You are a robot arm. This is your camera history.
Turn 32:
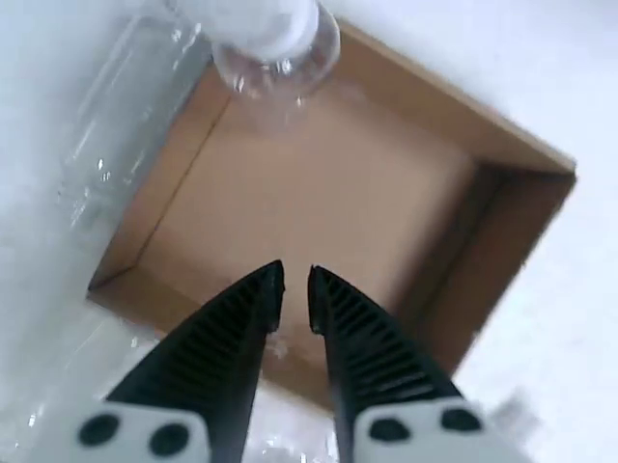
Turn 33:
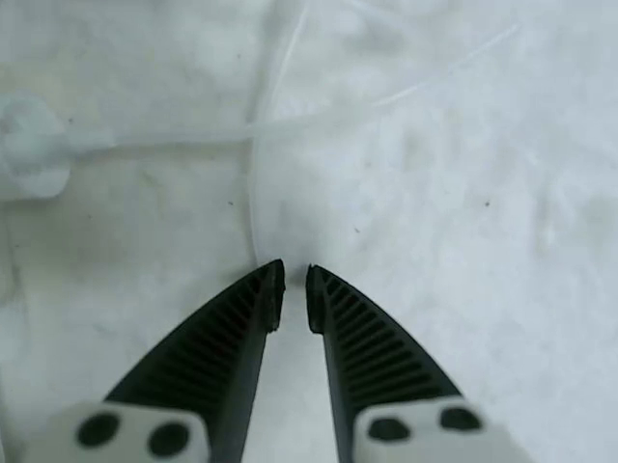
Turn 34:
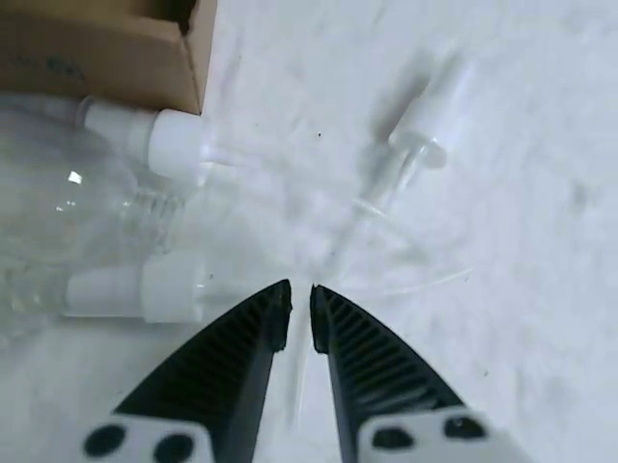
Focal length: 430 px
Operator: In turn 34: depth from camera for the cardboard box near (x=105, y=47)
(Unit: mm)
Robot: 113 mm.
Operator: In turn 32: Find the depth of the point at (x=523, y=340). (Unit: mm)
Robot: 250 mm.
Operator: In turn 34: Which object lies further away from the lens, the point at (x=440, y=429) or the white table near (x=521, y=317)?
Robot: The white table near (x=521, y=317).
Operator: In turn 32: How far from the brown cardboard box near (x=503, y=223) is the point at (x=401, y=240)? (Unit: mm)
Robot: 53 mm.
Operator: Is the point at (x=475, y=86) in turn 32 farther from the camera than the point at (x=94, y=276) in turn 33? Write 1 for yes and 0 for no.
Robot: 1
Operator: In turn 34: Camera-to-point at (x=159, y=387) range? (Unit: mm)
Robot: 88 mm.
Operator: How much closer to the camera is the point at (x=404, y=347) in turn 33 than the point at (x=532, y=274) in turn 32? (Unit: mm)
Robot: 152 mm.
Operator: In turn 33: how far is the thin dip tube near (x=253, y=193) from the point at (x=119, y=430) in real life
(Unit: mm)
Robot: 70 mm.
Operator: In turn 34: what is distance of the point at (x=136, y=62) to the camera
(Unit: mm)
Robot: 119 mm.
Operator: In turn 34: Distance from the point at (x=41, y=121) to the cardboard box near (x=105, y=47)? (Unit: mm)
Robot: 45 mm.
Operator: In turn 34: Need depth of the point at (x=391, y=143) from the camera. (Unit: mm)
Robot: 161 mm.
